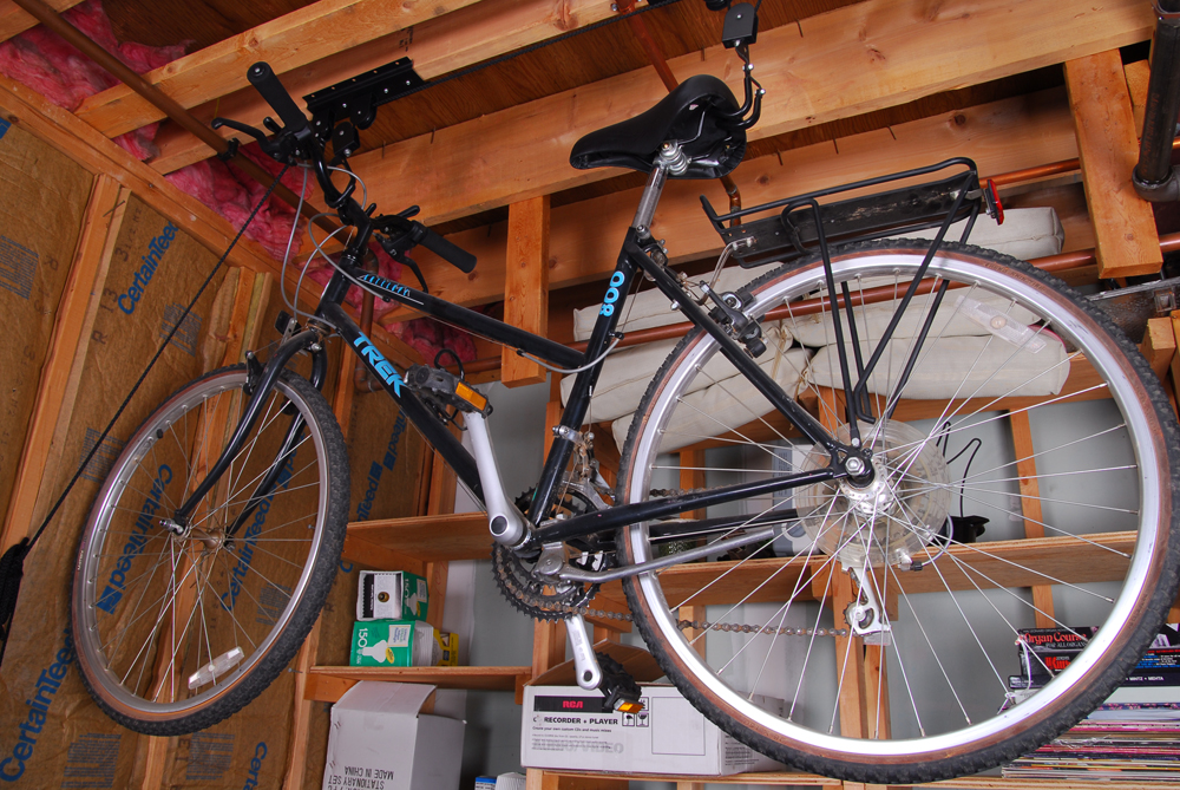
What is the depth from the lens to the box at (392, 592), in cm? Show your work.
Edges: (356, 596), (428, 596)
Real size across the line of sight ~ 18.5 cm
Size in pixels = 428 - 356 = 72 px
Focal length ~ 890 px
Distance from the camera = focal length * real size / size in pixels = 890 * 18.5 / 72 = 228.7 cm
